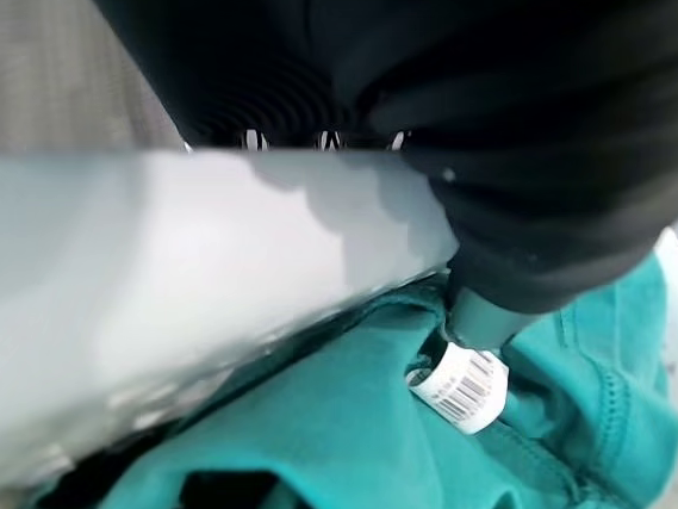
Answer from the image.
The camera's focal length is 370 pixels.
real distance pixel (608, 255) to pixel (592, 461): 82 mm
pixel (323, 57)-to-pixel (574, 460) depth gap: 44 mm
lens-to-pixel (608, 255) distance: 65 mm
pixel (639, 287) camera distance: 130 mm
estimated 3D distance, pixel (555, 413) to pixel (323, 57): 116 mm
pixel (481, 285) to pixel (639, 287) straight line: 86 mm
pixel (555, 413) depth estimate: 111 mm
